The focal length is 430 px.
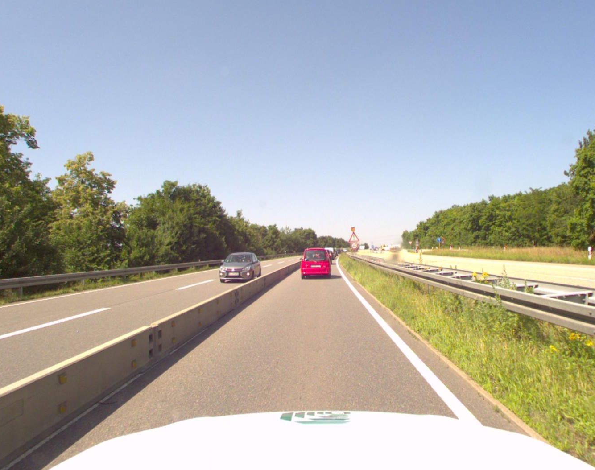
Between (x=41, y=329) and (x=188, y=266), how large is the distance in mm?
24948

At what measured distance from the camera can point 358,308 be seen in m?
11.2

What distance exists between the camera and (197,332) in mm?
8062

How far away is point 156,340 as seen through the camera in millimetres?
6104

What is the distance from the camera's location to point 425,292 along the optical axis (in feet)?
38.0

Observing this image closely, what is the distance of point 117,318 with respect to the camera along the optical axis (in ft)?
34.7

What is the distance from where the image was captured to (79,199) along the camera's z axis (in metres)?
31.1

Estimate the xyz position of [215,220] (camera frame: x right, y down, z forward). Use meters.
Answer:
(-10.63, -1.74, 56.00)

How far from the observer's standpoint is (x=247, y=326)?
8.85 meters

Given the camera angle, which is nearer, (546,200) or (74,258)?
(74,258)

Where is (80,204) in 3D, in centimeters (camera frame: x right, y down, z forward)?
(-1665, -222, 3372)

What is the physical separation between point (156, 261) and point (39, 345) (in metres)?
26.5

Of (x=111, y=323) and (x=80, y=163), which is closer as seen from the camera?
(x=111, y=323)

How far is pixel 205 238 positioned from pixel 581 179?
110 ft

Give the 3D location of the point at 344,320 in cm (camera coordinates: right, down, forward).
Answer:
(101, 186, 943)

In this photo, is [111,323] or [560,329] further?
[111,323]

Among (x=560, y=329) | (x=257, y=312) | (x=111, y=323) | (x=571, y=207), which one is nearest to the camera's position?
(x=560, y=329)

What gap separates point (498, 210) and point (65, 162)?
68367 millimetres

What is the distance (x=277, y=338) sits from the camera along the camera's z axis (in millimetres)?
7477

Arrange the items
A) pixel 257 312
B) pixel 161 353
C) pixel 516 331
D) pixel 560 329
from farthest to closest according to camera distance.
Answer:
pixel 257 312 → pixel 161 353 → pixel 516 331 → pixel 560 329

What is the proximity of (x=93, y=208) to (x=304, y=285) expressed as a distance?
65.8 feet

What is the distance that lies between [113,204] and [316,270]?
725 inches

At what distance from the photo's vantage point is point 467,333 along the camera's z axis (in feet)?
19.5
